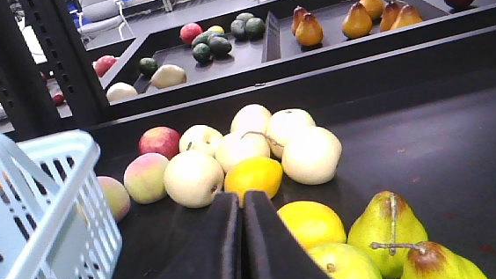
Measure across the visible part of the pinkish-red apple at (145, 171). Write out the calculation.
Physical size ≈ 7.8 cm
Edges: (143, 203), (147, 153)
Apparent size = √((147 - 143)² + (203 - 153)²) = 50 px
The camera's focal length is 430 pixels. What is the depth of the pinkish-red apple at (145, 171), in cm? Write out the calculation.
Distance = focal length × physical size / apparent size = 430 × 7.8 / 50 = 67.1 cm
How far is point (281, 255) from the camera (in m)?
0.084
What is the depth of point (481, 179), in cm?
52.8
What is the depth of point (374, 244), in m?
0.373
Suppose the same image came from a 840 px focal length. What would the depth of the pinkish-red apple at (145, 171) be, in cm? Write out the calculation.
Distance = focal length × physical size / apparent size = 840 × 7.8 / 50 = 131.0 cm
